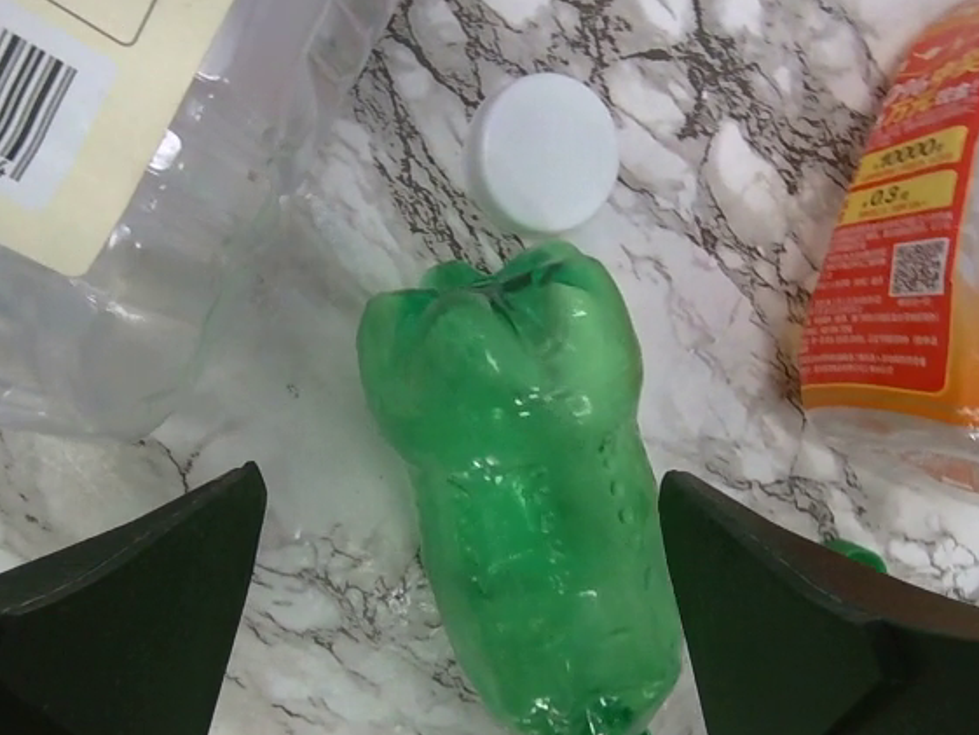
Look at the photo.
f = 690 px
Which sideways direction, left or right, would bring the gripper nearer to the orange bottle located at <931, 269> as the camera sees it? Right.
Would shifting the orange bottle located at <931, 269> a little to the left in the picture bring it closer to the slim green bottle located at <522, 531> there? Yes.
